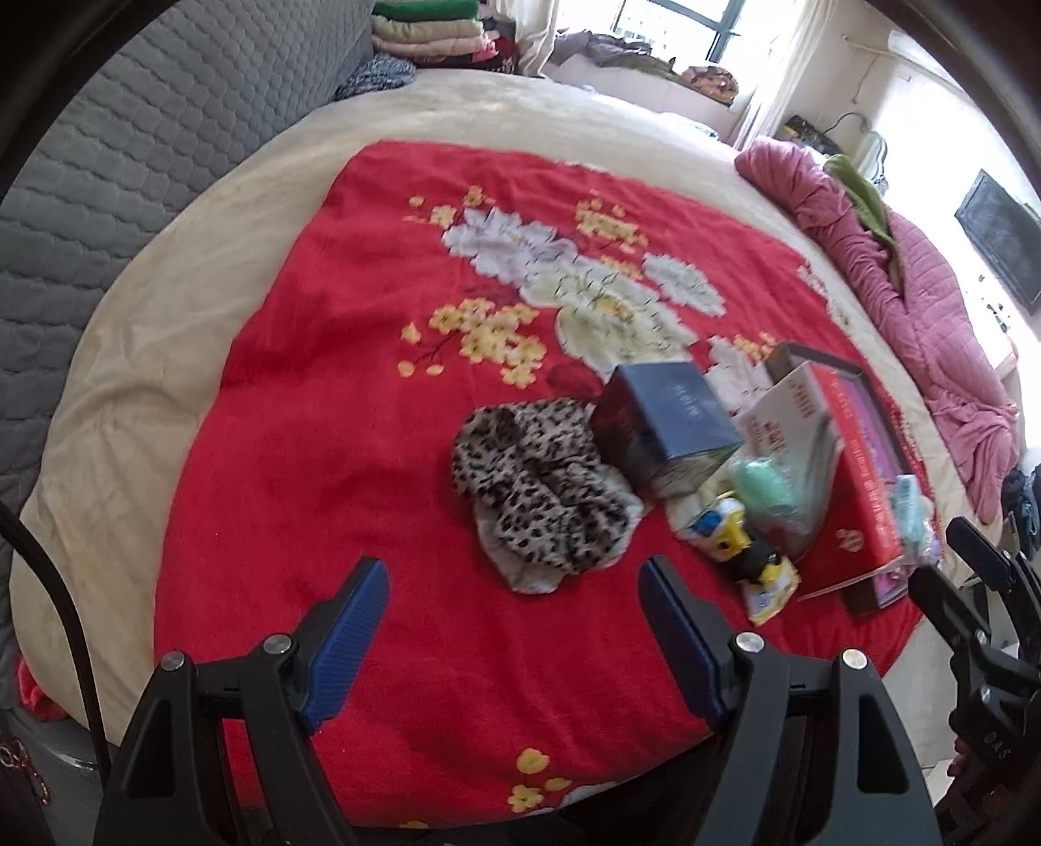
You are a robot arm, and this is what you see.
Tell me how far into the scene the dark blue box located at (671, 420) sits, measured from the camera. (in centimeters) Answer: Approximately 22.9 centimeters.
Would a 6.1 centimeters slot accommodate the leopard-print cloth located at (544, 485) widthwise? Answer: No
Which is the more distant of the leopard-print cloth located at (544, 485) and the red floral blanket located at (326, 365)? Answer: The farther one is the red floral blanket.
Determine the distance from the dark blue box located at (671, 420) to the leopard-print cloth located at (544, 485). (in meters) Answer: I get 0.087 meters.
